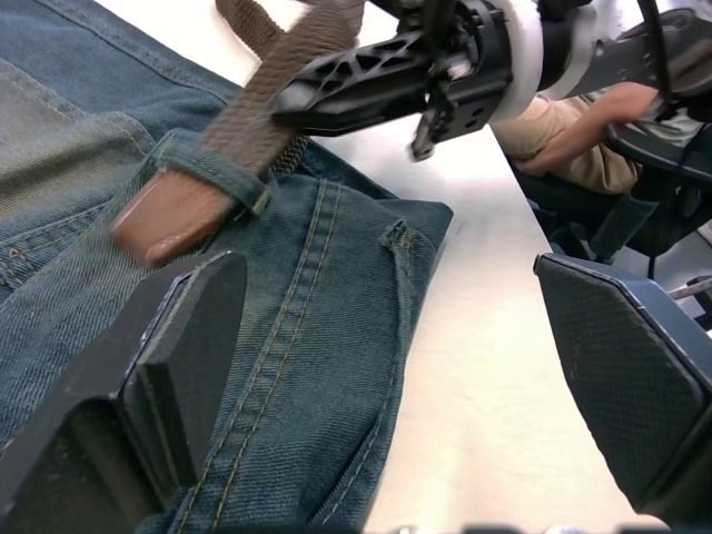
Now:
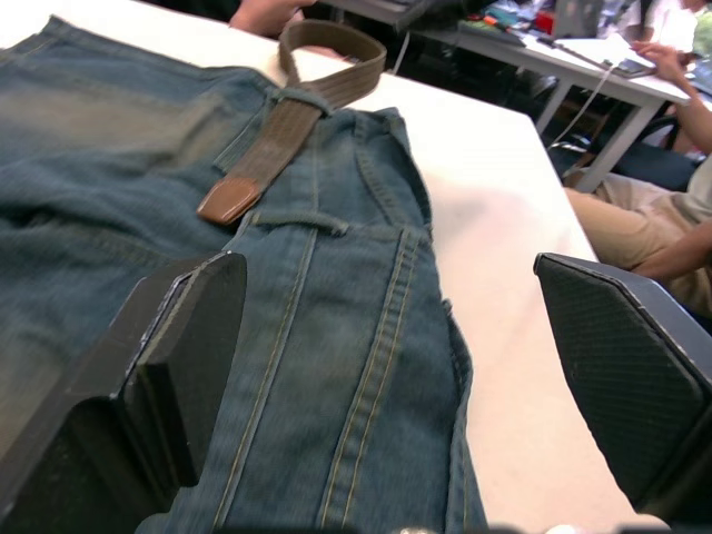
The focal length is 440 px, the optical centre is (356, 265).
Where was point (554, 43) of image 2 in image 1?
out of view
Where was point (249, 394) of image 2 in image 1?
[86, 315]
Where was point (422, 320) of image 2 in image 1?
[300, 213]
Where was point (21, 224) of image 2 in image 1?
out of view
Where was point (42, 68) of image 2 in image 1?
out of view
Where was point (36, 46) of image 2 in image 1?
out of view
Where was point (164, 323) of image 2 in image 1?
on the gripper
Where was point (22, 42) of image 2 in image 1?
out of view
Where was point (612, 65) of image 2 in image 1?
out of view
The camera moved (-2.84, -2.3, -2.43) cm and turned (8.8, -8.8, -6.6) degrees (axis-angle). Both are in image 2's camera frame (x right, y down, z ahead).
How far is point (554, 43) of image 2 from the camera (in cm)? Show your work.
In image 1: out of view, so can't triangulate
Depth ≈ 104.1 cm
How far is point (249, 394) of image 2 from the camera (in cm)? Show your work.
In image 1: (86, 315)
Lens distortion: small
With the camera's turn undone = (86, 315) rotated by (-8.8, 8.8, 6.6) degrees = (159, 352)
Disparity in x = 159 - 249 = -90 px
Pixels from centre = 159 - 356 = -197 px
Depth = (focal length * move right - pixels from centre * move ahead) / disparity = (440 * (-2.84) - (-197) * (-2.43)) / (-90) = (-1249.6 - 478.71) / (-90) = -1728.31 / (-90) = 19.2 cm
